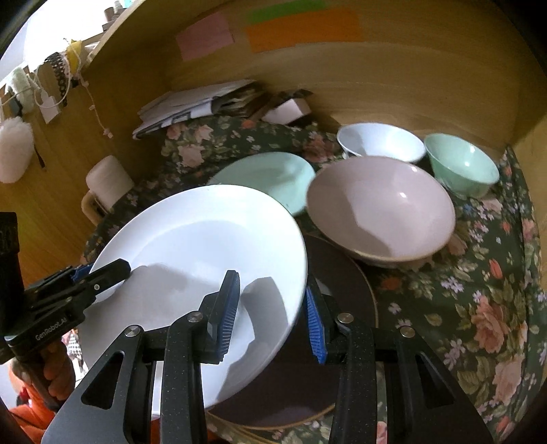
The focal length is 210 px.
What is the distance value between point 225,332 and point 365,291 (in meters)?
0.13

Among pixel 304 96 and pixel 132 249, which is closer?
pixel 132 249

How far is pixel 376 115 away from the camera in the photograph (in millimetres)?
310

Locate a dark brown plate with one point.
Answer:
(342, 307)

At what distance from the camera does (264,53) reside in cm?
30.0

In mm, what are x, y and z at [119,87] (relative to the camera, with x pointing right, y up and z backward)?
(-330, 309, -305)

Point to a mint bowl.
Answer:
(461, 164)

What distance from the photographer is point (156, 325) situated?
131 mm

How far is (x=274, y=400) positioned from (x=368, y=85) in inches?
17.60

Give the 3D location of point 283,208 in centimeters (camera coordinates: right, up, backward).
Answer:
(1.1, 1.2, -14.0)

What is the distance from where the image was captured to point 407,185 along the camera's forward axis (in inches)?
8.36

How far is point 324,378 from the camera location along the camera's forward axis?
0.439 feet

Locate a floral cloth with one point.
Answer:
(479, 307)

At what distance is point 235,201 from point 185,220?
5.4 centimetres

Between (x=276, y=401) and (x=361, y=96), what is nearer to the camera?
(x=276, y=401)

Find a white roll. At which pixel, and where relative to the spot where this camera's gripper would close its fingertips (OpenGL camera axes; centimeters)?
(109, 180), offset (-29.0, 12.0, -17.2)

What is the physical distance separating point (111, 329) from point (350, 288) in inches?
8.30

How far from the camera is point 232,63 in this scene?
1.104 ft

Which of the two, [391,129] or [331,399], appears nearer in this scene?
[331,399]

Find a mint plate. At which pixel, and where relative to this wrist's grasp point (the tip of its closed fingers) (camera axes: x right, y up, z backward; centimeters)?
(267, 174), offset (-0.2, 12.4, -21.7)

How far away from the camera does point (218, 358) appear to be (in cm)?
6.3

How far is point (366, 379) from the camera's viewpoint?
0.148 feet

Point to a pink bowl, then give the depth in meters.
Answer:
(379, 204), 0.234 meters
